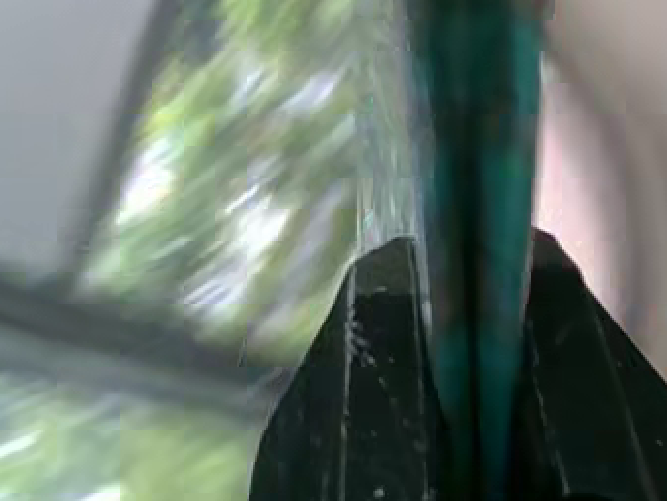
(1) camera to pixel <377, 296> distance pls
Solution: 7.2 centimeters
(2) camera to pixel <494, 277> distance pls
Solution: 6.5 centimeters
(3) camera to pixel <399, 253> distance pls
Solution: 7.9 centimeters
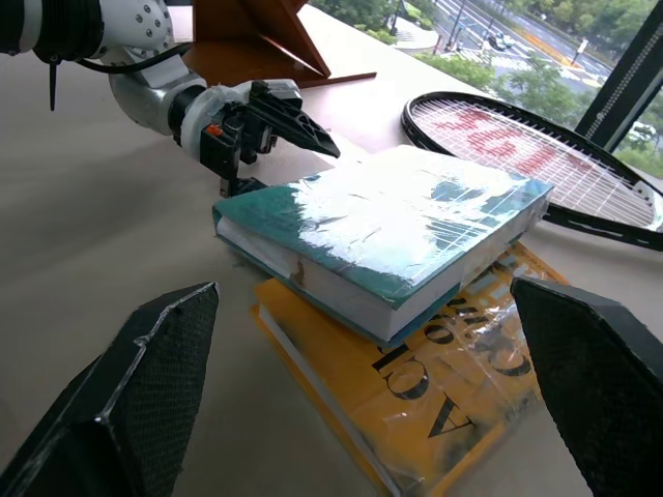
(4) camera to pixel <570, 374> distance pls
Solution: 7.7 centimeters
(5) camera to pixel <315, 435> distance pls
Solution: 20.6 centimeters
(6) camera to pixel <274, 101> distance pls
Solution: 31.1 centimeters
